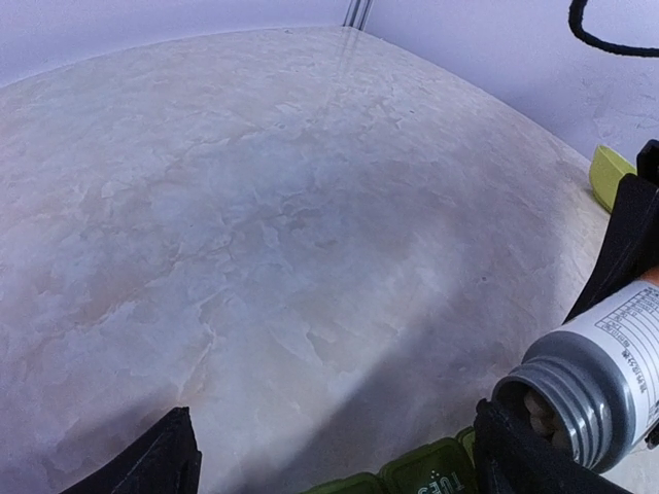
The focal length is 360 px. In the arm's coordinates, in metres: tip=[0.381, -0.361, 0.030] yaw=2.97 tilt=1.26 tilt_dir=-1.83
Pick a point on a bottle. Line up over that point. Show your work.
Bottle: at (584, 385)
Spot straight below the gripper: (316, 447)
Error right in the picture ~ 0.058 m
Error up in the picture ~ -0.004 m
Picture right, in the arm's axes = (cos(yaw), sin(yaw)) = (cos(2.97), sin(2.97)) = (-0.985, 0.171)
Picture up, in the arm's axes = (-sin(yaw), cos(yaw)) = (-0.171, -0.985)
Move = error right * picture right + error up * picture up = 0.058 * (-0.985, 0.171) + (-0.004) * (-0.171, -0.985) = (-0.056, 0.014) m
Target = tip + move = (0.381, -0.361) + (-0.056, 0.014) = (0.325, -0.347) m
Length of the move = sqrt((-0.056)**2 + 0.014**2) = 0.058 m
Lined up to begin with (within 0.02 m)? 0.058 >= 0.02, so no
